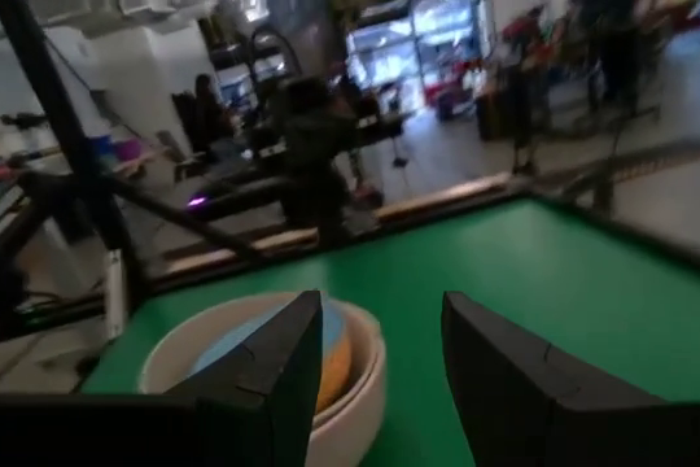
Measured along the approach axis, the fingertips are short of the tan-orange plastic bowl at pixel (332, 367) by 0.134 m.
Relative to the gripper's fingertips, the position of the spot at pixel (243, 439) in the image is lower.
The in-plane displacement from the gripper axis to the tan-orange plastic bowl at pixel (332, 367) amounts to 0.017 m left and 0.124 m down.
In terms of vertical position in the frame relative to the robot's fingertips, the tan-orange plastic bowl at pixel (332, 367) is further down.
